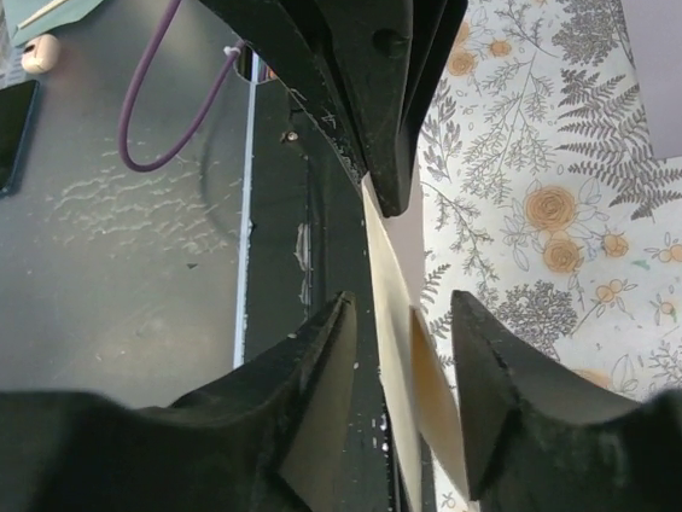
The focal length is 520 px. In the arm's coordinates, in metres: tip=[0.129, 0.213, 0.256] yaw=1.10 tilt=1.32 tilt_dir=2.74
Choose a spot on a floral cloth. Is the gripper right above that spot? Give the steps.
Floral cloth: at (565, 185)
Spot straight below the gripper: (498, 408)
Offset right in the image ≈ 0.067 m
Offset up in the image ≈ 0.170 m
Image right, in the arm's axes = (cos(yaw), sin(yaw)) = (cos(1.10), sin(1.10)) = (0.454, 0.891)
Image up, in the arm's axes = (-sin(yaw), cos(yaw)) = (-0.891, 0.454)
Move = offset right * image right + offset up * image up = 0.067 * (0.454, 0.891) + 0.170 * (-0.891, 0.454) = (-0.121, 0.137) m
Goal = tip + move = (0.129, 0.213) + (-0.121, 0.137) = (0.008, 0.350) m
Length of the move = sqrt((-0.121)^2 + 0.137^2) = 0.183 m
Lined up (within 0.02 m)? 0.183 >= 0.02, so no
